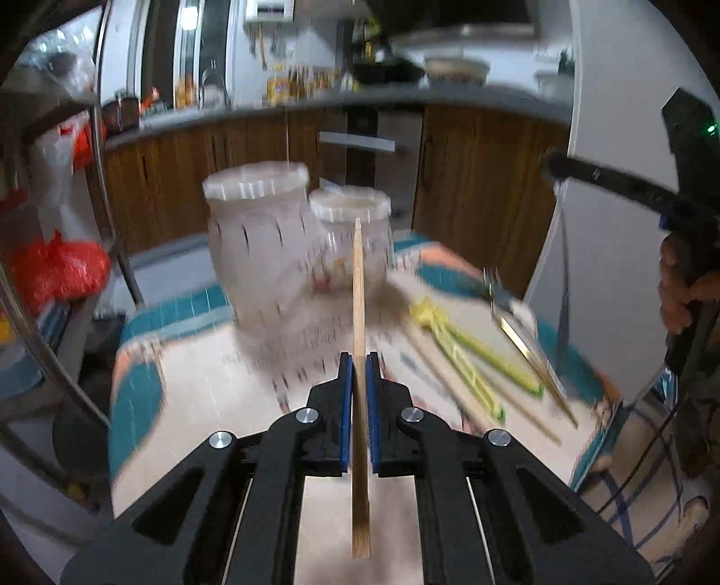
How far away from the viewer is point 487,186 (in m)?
0.541

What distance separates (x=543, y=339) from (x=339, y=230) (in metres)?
0.235

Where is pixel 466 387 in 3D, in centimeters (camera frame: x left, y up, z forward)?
(-8.8, -7.3, 20.2)

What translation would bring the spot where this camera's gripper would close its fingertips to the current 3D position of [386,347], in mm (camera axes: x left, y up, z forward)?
(-26, -10, 107)

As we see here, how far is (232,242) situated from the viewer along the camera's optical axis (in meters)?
0.180

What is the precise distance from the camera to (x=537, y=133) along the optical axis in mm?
385

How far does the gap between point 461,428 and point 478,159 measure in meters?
0.580

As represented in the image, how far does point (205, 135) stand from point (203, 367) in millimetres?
1451

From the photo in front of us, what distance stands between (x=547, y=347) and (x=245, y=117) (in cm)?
161.0

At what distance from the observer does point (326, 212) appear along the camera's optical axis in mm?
225

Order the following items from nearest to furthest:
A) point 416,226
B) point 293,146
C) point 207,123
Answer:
point 416,226 → point 207,123 → point 293,146

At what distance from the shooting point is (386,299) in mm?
297

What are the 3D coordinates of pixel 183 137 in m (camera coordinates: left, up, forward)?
(0.900, 0.822, 1.054)

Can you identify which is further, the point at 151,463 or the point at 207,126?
the point at 207,126

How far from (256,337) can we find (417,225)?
2.148ft

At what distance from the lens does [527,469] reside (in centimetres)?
4.8

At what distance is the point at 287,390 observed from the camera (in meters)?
0.195

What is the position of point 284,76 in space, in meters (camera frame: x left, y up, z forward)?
(0.492, 1.494, 1.404)

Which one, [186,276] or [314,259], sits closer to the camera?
[314,259]

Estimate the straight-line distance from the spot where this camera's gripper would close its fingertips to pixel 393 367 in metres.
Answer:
0.096

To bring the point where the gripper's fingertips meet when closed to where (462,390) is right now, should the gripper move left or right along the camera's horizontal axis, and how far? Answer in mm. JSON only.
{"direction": "right", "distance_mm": 84}

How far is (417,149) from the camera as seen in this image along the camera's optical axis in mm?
676

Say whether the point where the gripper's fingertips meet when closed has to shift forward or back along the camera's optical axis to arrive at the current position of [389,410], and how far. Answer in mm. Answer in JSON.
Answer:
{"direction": "back", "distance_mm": 51}

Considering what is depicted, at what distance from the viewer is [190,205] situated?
50.42 inches

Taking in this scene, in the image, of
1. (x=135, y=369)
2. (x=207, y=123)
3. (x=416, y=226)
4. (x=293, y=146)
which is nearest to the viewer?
(x=135, y=369)

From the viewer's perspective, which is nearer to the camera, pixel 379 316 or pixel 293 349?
pixel 293 349

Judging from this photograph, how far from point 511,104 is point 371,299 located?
0.487 m
